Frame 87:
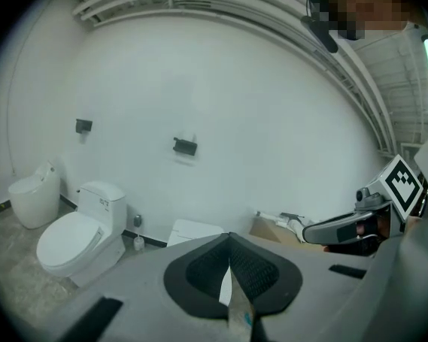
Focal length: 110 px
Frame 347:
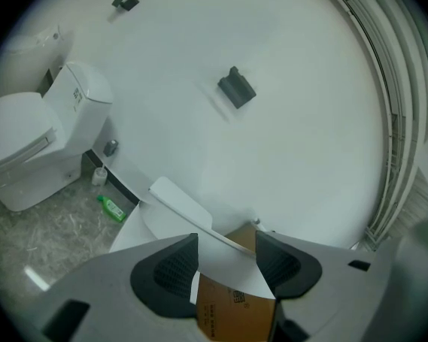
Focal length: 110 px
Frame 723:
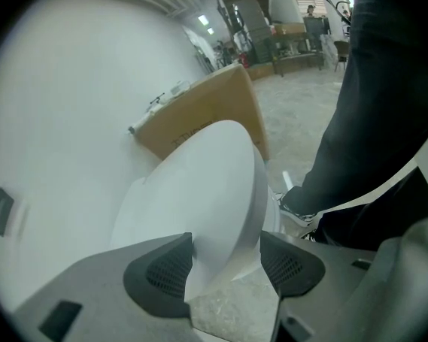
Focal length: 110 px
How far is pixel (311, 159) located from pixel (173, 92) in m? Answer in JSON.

{"value_m": 1.419}

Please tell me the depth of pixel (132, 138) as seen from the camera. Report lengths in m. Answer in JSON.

{"value_m": 0.733}

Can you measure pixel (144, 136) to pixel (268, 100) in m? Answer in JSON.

{"value_m": 1.592}

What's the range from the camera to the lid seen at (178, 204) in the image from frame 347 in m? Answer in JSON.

{"value_m": 0.550}

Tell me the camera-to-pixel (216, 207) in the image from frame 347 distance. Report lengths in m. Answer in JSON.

{"value_m": 0.800}

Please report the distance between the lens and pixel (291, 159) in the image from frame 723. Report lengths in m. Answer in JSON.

{"value_m": 0.718}

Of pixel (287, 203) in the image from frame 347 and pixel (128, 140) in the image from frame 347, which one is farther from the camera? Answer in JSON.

{"value": "pixel (287, 203) in the image from frame 347"}

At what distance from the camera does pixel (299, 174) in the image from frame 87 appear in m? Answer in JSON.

{"value_m": 0.979}

